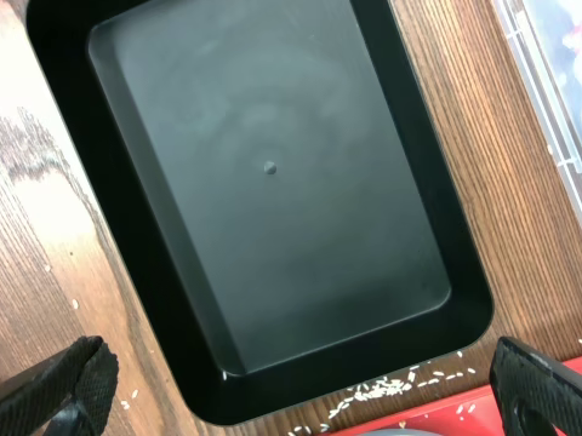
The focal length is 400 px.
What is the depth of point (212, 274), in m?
0.265
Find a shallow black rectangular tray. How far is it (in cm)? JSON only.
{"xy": [243, 103], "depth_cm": 25.2}
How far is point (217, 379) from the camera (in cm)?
26.4
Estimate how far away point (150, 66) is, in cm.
25.3
